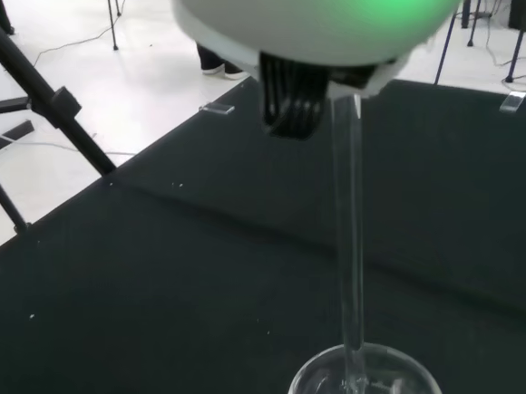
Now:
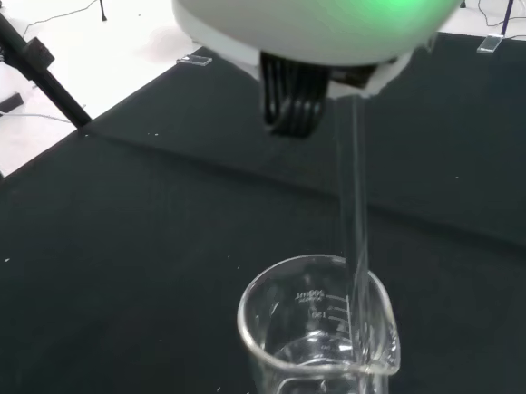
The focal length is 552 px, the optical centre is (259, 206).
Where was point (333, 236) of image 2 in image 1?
[363, 303]
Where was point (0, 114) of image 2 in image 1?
[9, 141]
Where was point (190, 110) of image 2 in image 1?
[214, 161]
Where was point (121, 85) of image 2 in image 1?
[132, 115]
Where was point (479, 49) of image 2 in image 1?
[501, 108]
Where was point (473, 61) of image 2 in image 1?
[496, 119]
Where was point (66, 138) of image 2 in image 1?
[90, 186]
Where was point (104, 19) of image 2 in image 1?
[116, 48]
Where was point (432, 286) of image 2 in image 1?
[467, 362]
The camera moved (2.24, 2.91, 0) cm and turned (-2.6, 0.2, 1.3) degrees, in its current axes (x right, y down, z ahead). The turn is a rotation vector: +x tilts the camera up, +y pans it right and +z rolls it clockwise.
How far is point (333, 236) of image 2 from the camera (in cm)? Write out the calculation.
Match in image 1: (363, 303)
Lens distortion: small
Without the rotation = (363, 303) rotated by (2.6, -0.2, -1.3) degrees = (362, 275)
Disparity in y = 275 − 236 = 39 px
Pixels from centre = 275 − 206 = 69 px
Depth = (focal length × move down − pixels from centre × move ahead) / disparity = (552 × 2.91 − 69 × 0) / 39 = (1606.32 − 0) / 39 = 1606.32 / 39 = 41.2 cm
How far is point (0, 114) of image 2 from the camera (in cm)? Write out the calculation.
Match in image 1: (9, 141)
Lens distortion: small
Without the rotation = (9, 141) rotated by (2.6, -0.2, -1.3) degrees = (3, 121)
Disparity in y = 121 − 114 = 7 px, too small to triangulate
Depth ≈ 220.7 cm
